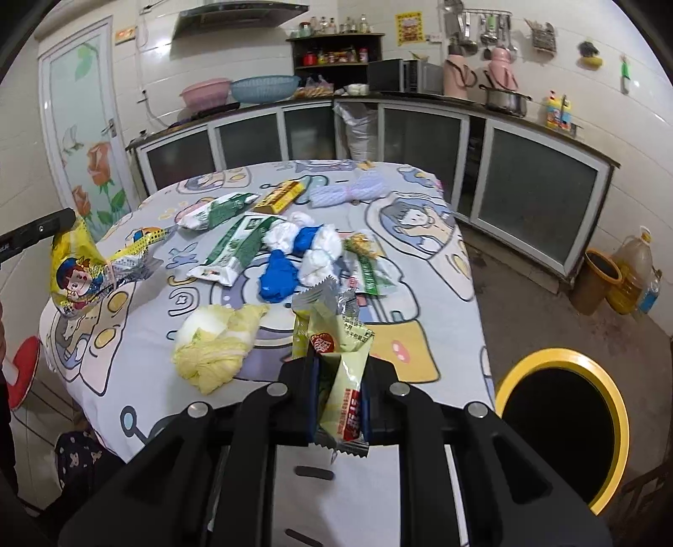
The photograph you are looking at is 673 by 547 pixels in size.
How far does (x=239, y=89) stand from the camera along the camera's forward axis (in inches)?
51.19

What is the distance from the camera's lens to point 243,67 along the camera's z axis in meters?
1.522

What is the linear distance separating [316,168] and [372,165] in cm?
15.8

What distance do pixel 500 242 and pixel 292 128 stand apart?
1.503 meters

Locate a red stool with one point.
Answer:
[25,366]

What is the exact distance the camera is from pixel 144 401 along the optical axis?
7.23 inches

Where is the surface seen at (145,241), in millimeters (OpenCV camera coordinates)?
(-194, -32, 209)

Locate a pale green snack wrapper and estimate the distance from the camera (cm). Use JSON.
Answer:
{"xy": [336, 349], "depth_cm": 9.8}

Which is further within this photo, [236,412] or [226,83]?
[226,83]

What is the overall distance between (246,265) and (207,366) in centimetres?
18.4

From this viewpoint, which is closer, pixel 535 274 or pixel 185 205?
pixel 185 205

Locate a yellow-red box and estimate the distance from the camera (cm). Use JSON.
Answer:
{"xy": [279, 195], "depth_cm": 46.7}

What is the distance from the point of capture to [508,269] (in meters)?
1.136

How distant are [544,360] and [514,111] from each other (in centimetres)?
119.1

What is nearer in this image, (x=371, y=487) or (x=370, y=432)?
(x=370, y=432)

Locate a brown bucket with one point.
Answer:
[597, 286]

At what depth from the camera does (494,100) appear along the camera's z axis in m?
0.856

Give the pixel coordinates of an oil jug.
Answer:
(634,274)

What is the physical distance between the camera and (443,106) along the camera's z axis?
3.394ft

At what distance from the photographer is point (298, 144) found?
66.38 inches

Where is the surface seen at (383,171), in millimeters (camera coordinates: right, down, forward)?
(127, -275, 650)

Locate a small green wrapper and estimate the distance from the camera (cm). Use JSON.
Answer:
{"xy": [370, 269], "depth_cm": 31.6}

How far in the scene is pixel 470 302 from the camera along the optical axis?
0.999 ft
